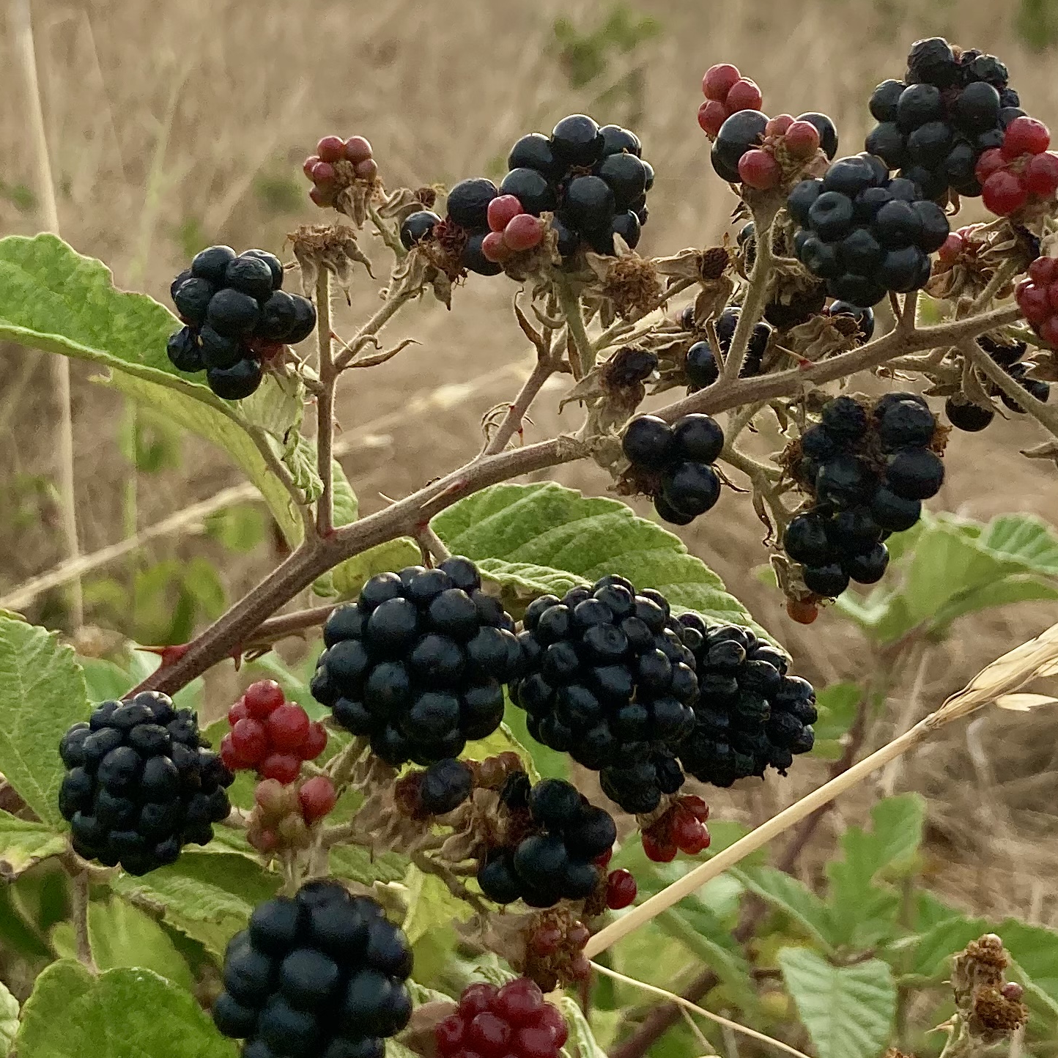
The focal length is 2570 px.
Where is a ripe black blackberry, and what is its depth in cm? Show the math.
Position in the image: (609, 686)
Opposite edges: (577, 586), (654, 807)
Size in the image = √((654 - 577)² + (807 - 586)²) = 234 px
Real size ≈ 2.2 cm
Depth = focal length × real size / size in the image = 2570 × 2.2 / 234 = 24.2 cm
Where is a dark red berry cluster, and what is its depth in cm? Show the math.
Position in the image: (279, 766)
Opposite edges: (258, 681), (297, 849)
Size in the image = √((297 - 258)² + (849 - 681)²) = 172 px
Real size ≈ 1.6 cm
Depth = focal length × real size / size in the image = 2570 × 1.6 / 172 = 23.9 cm
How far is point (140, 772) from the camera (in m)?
0.233
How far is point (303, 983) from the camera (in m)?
0.221
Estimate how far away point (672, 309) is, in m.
0.271
